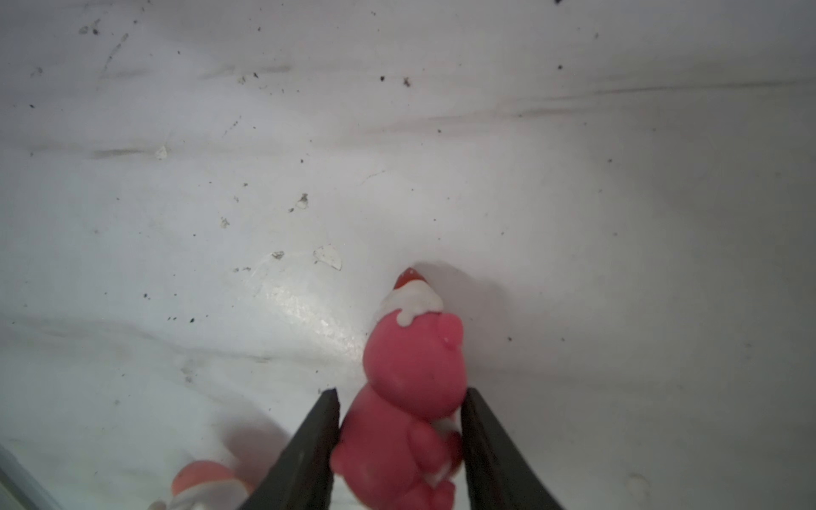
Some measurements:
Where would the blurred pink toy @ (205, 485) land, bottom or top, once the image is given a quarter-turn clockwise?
top

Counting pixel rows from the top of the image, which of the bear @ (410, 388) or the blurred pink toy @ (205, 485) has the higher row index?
the blurred pink toy

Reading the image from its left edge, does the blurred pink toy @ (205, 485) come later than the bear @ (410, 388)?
no

